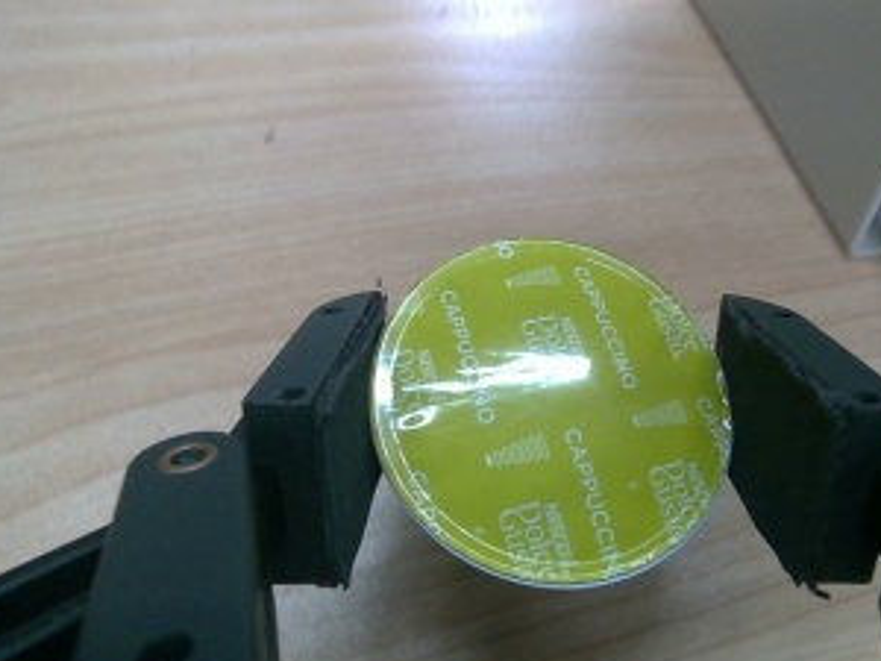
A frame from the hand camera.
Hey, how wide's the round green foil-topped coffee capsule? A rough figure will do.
46mm
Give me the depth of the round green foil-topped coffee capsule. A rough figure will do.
81mm
